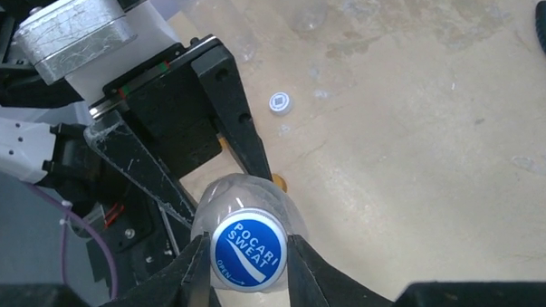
Input: Determine whether the bottle at pixel [207, 8] lies to the left or right of the gripper fingers in image coordinates. Return JSON.
Output: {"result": "left"}
Input: Is the bottle at pixel [207, 8] at a larger or smaller distance from the camera than the cap at pixel [247, 255]? Say farther or closer. Return JSON.
Output: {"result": "farther"}
Input: On screen, must the cap at pixel [247, 255] move down or up to reach the bottle at pixel [207, 8]? Return JSON.
Output: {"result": "up"}
